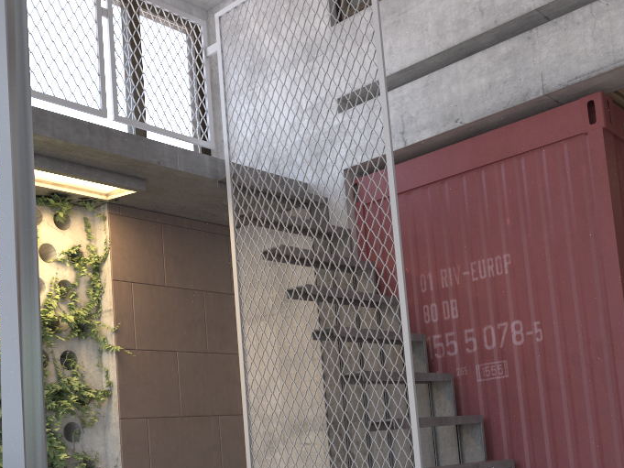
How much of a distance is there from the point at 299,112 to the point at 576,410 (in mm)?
3184

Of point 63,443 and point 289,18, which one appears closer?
point 63,443

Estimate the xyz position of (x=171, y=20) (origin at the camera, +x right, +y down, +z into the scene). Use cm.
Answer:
(-120, -179, 715)

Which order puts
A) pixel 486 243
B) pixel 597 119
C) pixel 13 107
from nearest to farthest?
pixel 13 107
pixel 597 119
pixel 486 243

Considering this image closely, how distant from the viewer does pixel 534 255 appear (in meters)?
5.20

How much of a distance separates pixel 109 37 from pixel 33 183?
366 cm

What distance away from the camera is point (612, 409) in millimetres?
4716

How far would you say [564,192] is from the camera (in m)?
5.15

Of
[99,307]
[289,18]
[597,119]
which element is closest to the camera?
[597,119]

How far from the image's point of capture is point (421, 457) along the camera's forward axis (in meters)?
4.24

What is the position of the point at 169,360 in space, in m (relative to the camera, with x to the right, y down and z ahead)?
(-1.08, 0.95, 5.99)

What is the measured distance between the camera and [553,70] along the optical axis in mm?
5199

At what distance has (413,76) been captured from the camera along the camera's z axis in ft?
20.1

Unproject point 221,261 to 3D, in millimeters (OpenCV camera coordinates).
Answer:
(-749, 229, 6653)

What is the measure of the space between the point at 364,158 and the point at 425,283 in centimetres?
106

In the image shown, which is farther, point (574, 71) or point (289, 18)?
point (289, 18)

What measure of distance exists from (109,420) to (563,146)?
11.7 feet

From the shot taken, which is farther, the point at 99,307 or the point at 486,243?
the point at 99,307

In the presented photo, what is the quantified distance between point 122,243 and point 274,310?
1.34 meters

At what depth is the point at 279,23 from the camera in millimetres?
6889

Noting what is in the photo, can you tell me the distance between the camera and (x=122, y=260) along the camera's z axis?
19.3 feet

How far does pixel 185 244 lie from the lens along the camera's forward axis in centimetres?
640

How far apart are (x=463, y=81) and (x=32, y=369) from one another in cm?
442
